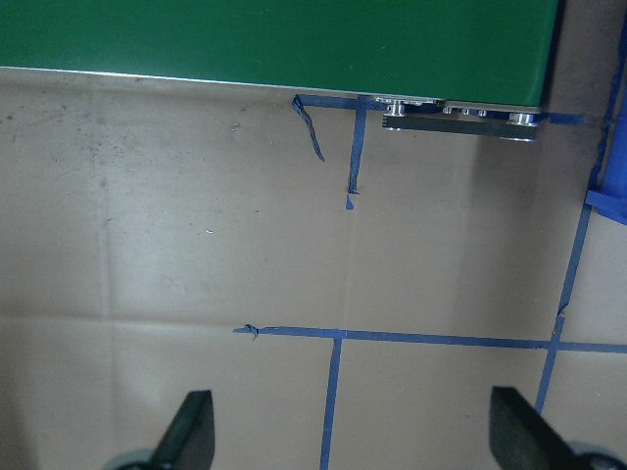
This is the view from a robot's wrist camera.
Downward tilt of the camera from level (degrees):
74
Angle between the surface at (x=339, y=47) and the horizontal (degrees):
2
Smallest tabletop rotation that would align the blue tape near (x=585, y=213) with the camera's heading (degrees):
7
